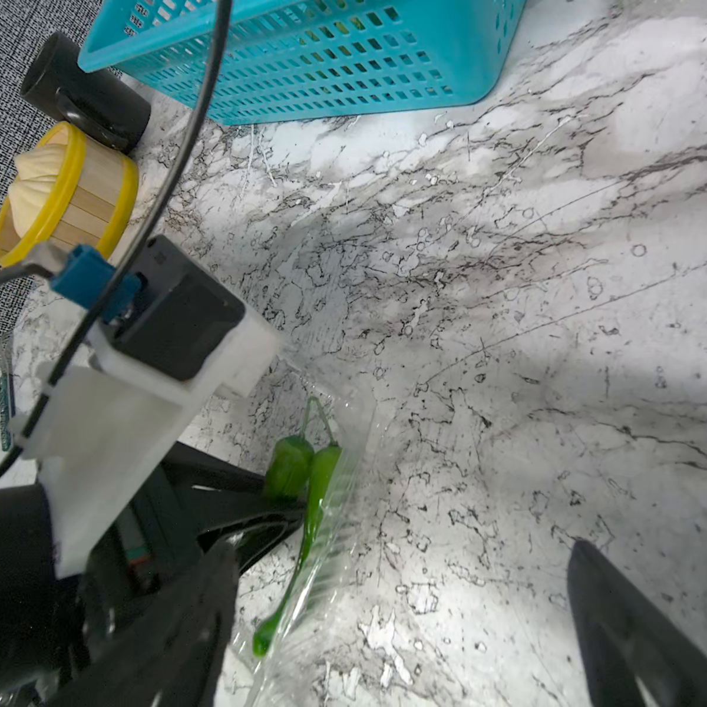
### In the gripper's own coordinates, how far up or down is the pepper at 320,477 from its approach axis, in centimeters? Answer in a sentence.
The up/down move of the end effector in its own frame that lines it up with the pepper at 320,477 is 5.1 centimeters down.

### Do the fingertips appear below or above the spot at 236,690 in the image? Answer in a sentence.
The fingertips appear above the spot at 236,690 in the image.

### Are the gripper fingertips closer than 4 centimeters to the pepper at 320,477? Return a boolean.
false

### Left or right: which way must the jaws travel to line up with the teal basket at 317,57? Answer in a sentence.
To center on the teal basket at 317,57, the arm must translate left.

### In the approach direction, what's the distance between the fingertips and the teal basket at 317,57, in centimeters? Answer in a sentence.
Counting only the direction the gripper points, the teal basket at 317,57 is ahead of the jaw tips by 21.3 centimeters.

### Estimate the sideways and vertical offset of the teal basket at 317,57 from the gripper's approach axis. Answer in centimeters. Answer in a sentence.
The alignment correction needed for the teal basket at 317,57 in the gripper frame is 5.2 centimeters left and 12.4 centimeters up.

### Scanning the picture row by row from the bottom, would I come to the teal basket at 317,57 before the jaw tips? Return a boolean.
False.

